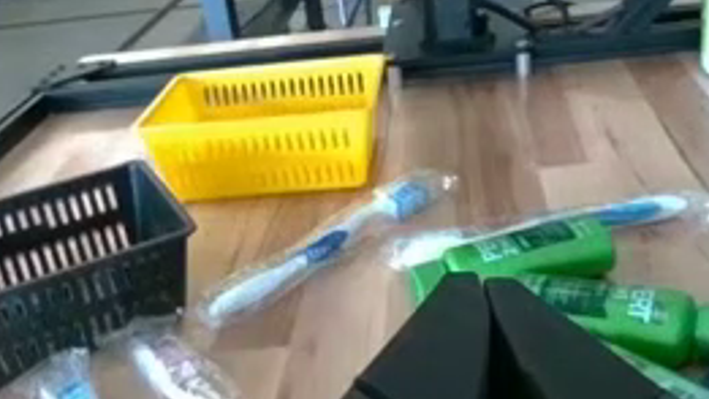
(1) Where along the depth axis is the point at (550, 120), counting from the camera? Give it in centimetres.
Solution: About 62.3 centimetres
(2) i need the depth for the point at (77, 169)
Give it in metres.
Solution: About 0.671 metres
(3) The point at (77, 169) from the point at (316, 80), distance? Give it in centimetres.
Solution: About 19.2 centimetres
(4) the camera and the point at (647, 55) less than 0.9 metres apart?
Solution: Yes
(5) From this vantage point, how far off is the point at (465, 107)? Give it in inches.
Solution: About 26.6 inches
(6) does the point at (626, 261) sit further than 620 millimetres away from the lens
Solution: No
